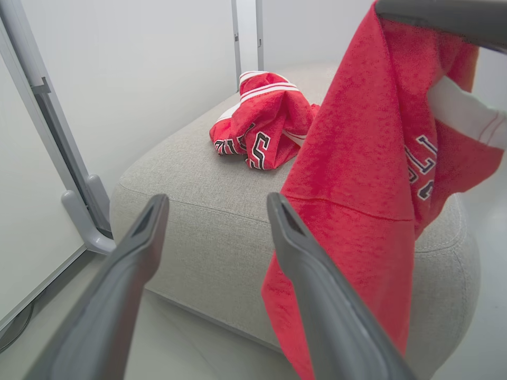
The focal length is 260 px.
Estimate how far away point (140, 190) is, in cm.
43.2
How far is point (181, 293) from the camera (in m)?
0.456
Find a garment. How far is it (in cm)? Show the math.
Position in the image: (259, 131)
Edge pixels: (245, 156), (287, 80)
Apparent size = √((287 − 245)² + (156 − 80)²) = 87 px
Real size ≈ 11.7 cm
Depth = focal length × real size ÷ apparent size = 260 × 11.7 ÷ 87 = 35.0 cm
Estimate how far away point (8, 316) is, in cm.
55.0
